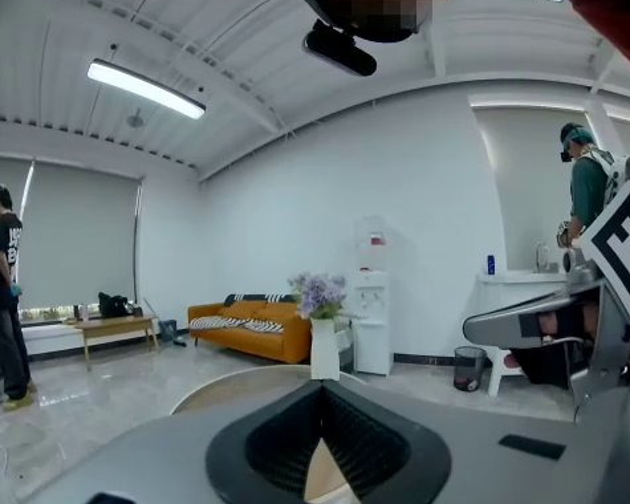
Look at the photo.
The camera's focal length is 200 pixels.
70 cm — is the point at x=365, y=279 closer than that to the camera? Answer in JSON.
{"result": false}
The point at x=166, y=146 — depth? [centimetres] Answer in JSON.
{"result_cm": 254}
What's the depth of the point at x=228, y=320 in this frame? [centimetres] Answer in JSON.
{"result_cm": 205}
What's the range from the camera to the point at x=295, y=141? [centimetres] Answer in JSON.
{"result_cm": 244}
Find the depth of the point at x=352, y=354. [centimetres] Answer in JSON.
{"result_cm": 146}
